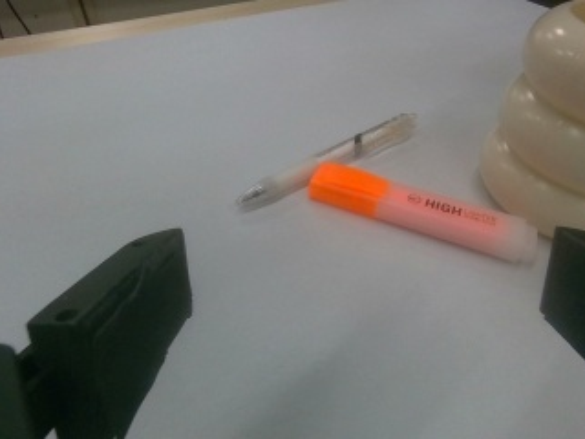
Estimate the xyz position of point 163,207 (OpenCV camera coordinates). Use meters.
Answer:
(-0.069, -0.006, 0.220)

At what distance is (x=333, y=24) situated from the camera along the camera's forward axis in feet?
1.356

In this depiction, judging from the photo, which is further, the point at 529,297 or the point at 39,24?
the point at 39,24

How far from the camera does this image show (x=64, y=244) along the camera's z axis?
20.2 centimetres

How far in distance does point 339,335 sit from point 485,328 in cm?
6.6

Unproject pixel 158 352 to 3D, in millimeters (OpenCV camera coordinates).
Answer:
(-26, 26, 79)

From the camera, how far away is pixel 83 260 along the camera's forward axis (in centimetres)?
19.5

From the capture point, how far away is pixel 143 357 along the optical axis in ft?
0.244

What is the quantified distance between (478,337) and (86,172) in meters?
0.226

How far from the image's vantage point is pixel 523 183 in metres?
0.197

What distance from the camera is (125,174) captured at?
0.783ft

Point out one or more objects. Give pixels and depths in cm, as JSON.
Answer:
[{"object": "highlighter", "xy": [425, 213], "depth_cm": 20.1}]

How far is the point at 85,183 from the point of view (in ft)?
0.765

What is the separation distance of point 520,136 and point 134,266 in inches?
7.53

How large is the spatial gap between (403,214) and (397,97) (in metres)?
0.146

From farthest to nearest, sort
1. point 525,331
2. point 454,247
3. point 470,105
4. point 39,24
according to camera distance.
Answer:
1. point 39,24
2. point 470,105
3. point 454,247
4. point 525,331

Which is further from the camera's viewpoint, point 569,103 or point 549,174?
point 549,174

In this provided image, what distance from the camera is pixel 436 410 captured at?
14.6cm
